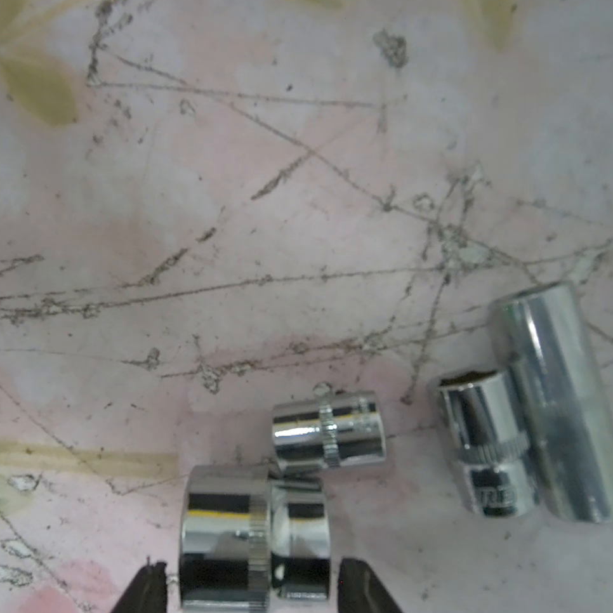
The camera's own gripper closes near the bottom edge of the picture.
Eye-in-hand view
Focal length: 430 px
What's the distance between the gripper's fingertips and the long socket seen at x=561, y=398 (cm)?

7.7 cm.

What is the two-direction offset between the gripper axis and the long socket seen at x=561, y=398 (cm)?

Right 6.6 cm; up 3.7 cm.

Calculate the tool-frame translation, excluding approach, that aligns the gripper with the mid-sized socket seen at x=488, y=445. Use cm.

Right 5.2 cm; up 2.8 cm.

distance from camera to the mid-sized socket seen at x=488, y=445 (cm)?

9.3 cm.

